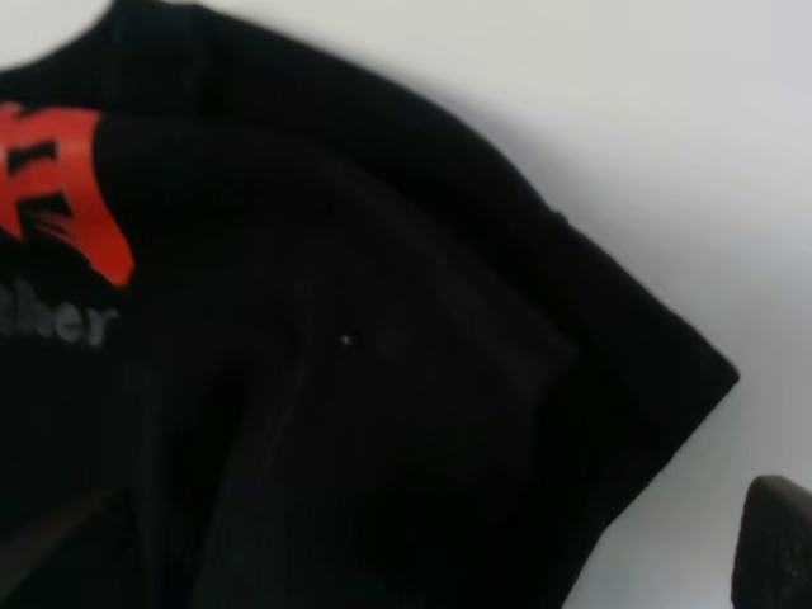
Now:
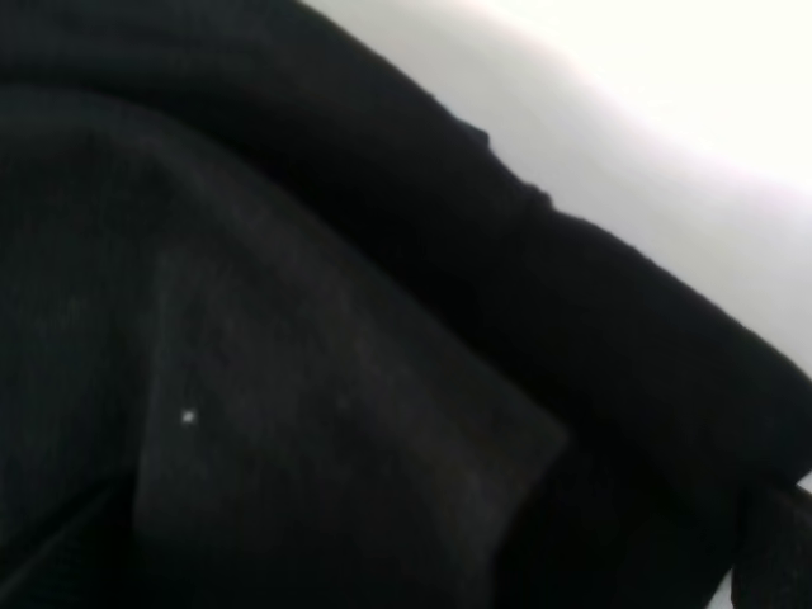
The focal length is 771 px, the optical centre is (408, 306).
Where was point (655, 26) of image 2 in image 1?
[633, 134]
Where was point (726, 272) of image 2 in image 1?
[669, 284]
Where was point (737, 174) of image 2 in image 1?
[678, 225]
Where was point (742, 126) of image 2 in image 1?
[681, 197]
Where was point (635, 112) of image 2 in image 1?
[618, 183]
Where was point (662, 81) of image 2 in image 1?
[636, 167]
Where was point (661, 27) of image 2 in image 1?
[636, 135]
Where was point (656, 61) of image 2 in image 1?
[632, 154]
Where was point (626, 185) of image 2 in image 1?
[611, 226]
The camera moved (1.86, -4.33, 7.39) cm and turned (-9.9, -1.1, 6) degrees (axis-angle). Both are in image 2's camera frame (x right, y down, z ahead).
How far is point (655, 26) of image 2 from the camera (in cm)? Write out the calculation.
In image 1: (633, 134)
Lens distortion: small
With the camera's turn undone = (633, 134) rotated by (9.9, 1.1, -6) degrees = (635, -40)
Parallax in y = -40 − 26 = -66 px
Pixels from centre = -40 − 306 = -346 px
Depth = (focal length × move down − pixels from centre × move ahead) ÷ parallax = (771 × (-4.33) − (-346) × 7.39) ÷ (-66) = (-3338.43 − (-2556.94)) ÷ (-66) = -781.49 ÷ (-66) = 11.8 cm
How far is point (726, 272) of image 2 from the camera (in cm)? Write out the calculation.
In image 1: (669, 284)
Lens distortion: small
With the camera's turn undone = (669, 284) rotated by (9.9, 1.1, -6) degrees = (681, 119)
Parallax in y = 119 − 272 = -153 px
Pixels from centre = 119 − 306 = -187 px
Depth = (focal length × move down − pixels from centre × move ahead) ÷ parallax = (771 × (-4.33) − (-187) × 7.39) ÷ (-153) = (-3338.43 − (-1381.93)) ÷ (-153) = -1956.5 ÷ (-153) = 12.8 cm
